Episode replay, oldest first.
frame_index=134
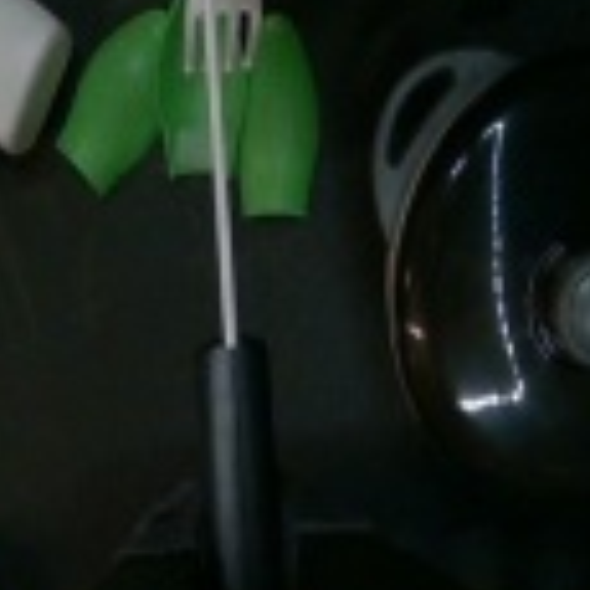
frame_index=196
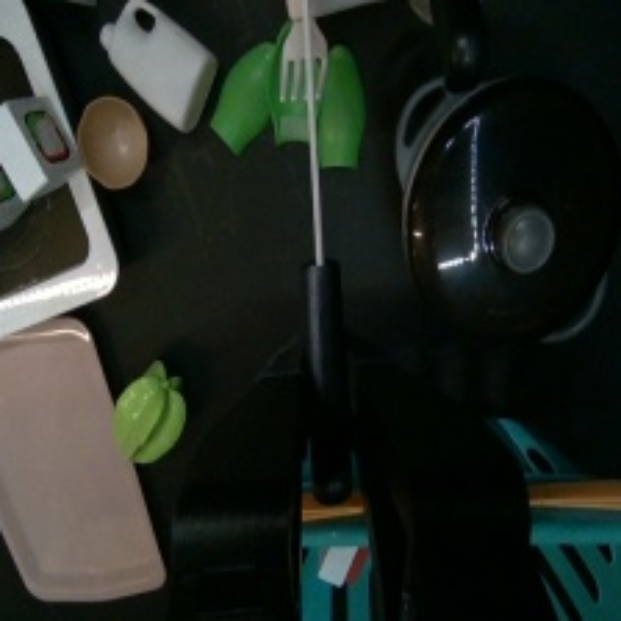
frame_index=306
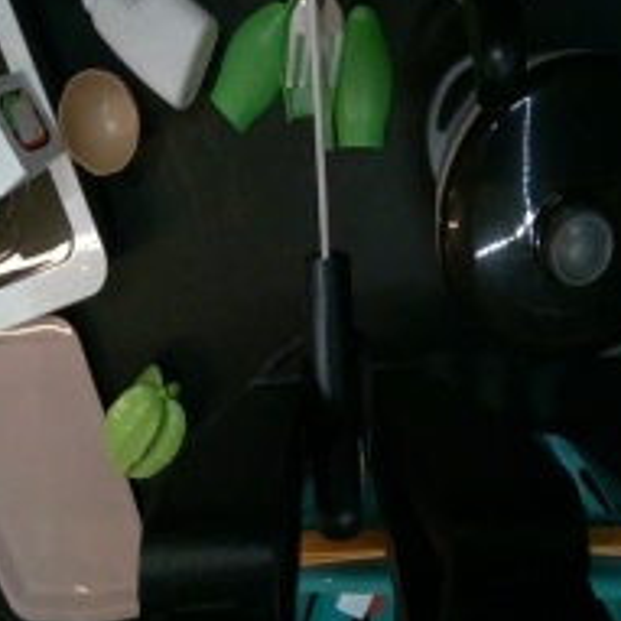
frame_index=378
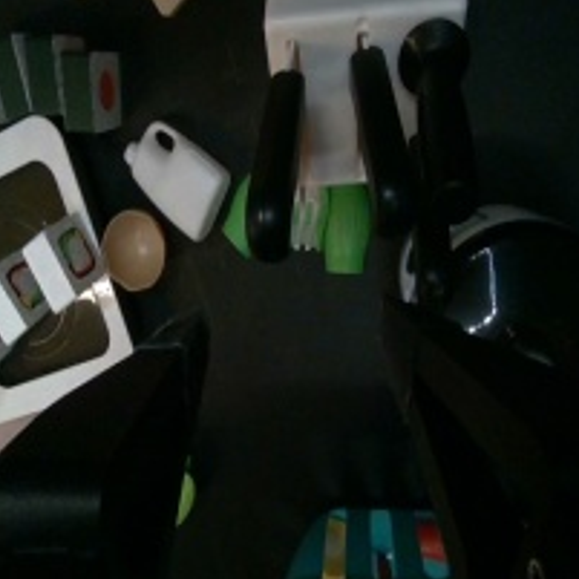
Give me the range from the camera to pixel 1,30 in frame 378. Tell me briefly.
Depth: 0.291m.
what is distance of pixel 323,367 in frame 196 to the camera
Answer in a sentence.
Its depth is about 0.115m.
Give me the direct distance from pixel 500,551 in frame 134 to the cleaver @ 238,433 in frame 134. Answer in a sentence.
It's about 0.241m.
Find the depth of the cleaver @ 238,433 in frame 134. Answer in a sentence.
That's 0.112m.
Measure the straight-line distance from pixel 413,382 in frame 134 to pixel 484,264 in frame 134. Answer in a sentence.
I'd say 0.035m.
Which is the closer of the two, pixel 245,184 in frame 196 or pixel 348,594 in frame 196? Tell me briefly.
Looks like pixel 245,184 in frame 196.
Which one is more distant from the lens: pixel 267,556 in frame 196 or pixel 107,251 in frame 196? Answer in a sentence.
Pixel 107,251 in frame 196, it's more distant.
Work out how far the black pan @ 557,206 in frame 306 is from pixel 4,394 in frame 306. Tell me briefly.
Best guess: 0.367m.
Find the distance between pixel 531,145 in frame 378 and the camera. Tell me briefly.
0.275m.
